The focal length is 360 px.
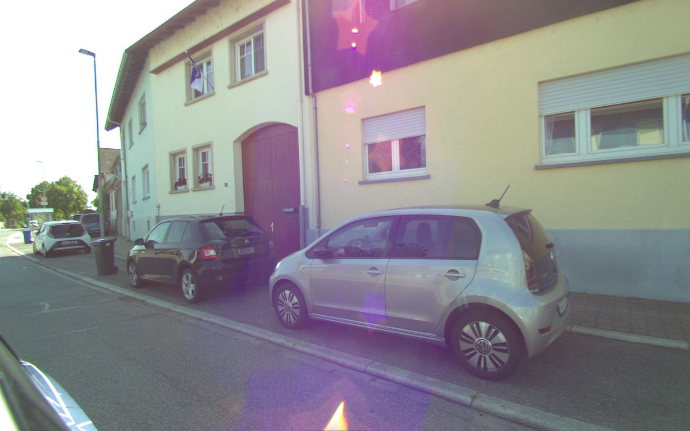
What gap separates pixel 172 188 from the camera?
494 inches

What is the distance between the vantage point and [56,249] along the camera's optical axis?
14745mm

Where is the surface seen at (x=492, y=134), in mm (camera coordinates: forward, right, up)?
(6168, 2638, 1329)

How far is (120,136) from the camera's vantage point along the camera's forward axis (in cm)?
2334

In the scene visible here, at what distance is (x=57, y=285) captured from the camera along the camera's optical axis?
8.79 metres

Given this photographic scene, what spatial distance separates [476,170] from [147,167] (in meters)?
13.9

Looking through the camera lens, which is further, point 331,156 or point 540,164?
point 331,156

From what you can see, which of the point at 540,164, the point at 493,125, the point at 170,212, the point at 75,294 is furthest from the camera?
the point at 170,212

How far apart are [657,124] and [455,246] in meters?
8.79

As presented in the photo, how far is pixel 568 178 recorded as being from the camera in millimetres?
5560

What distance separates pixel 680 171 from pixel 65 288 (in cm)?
1173

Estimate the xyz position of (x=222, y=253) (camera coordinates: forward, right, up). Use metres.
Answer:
(5.91, -1.93, -0.63)

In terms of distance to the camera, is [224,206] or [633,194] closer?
[633,194]

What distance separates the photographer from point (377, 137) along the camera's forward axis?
24.9 ft

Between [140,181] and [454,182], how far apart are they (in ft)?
48.9

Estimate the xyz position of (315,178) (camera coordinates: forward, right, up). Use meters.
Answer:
(8.52, -0.58, 0.82)

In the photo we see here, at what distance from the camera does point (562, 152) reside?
5832 mm

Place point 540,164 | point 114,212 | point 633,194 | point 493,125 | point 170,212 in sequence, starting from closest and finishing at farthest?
point 633,194, point 540,164, point 493,125, point 170,212, point 114,212

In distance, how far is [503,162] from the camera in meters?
6.07

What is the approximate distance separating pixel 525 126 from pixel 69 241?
1724 centimetres

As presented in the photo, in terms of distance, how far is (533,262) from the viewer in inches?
115

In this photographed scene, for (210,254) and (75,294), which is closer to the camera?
(210,254)

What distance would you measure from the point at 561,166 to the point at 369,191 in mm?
3484
